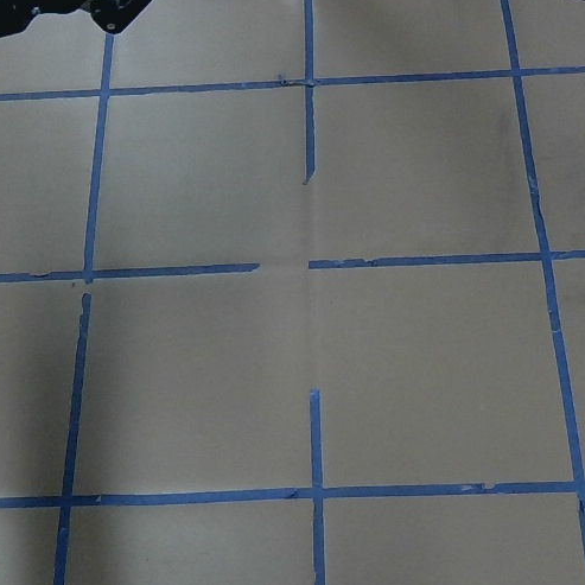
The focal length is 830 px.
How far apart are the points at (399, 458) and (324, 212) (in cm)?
27.7
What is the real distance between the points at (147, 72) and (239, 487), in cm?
50.6
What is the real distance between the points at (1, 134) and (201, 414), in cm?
42.7
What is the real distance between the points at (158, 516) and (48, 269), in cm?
29.6
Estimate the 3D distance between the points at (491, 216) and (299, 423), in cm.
30.8
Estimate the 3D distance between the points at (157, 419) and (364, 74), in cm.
46.7
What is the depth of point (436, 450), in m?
0.80
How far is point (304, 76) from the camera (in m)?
0.99
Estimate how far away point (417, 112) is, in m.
0.95
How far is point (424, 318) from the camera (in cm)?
85.4
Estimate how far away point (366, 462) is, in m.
0.80
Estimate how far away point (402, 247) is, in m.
0.89
